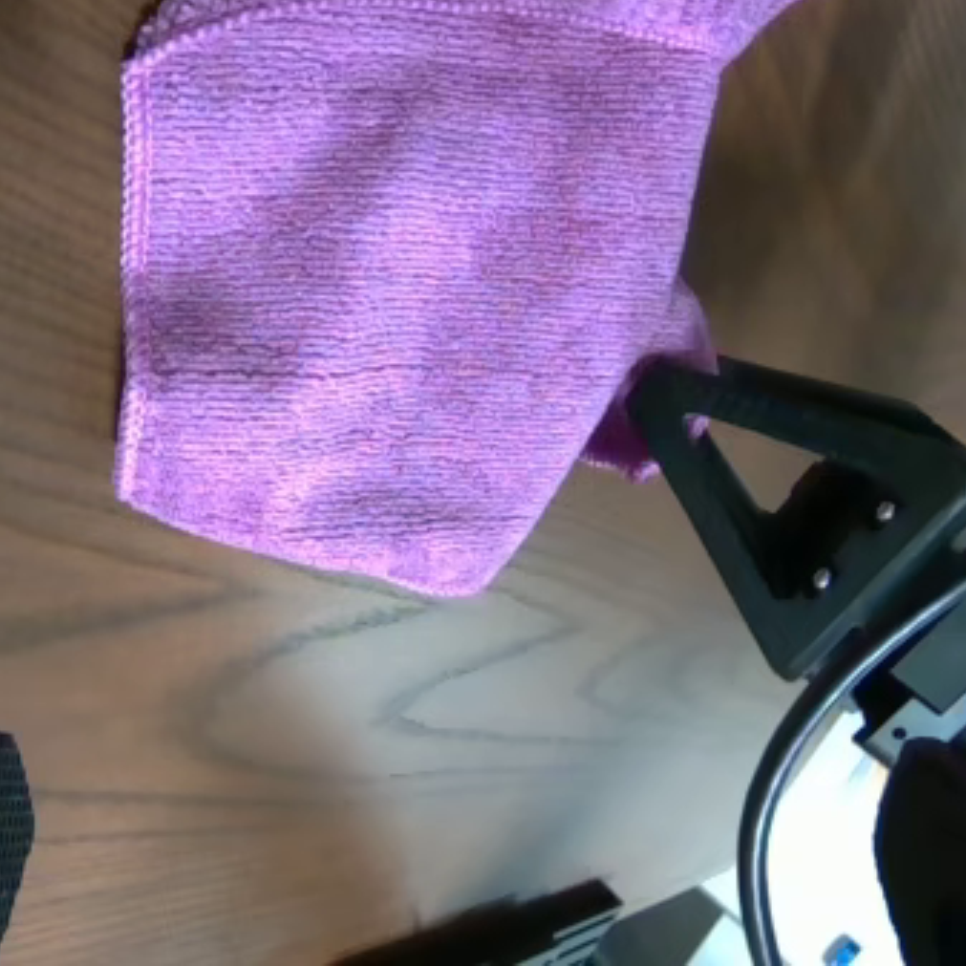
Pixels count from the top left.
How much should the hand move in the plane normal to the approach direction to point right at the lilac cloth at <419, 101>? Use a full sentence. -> To line the gripper up with the lilac cloth at <419, 101> in its own frame, it should move 0.2in left and 2.0in up.
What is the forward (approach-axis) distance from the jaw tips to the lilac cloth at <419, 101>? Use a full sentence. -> The axial distance from the jaws to the lilac cloth at <419, 101> is 5.6in.
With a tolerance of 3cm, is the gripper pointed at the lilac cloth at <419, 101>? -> nope
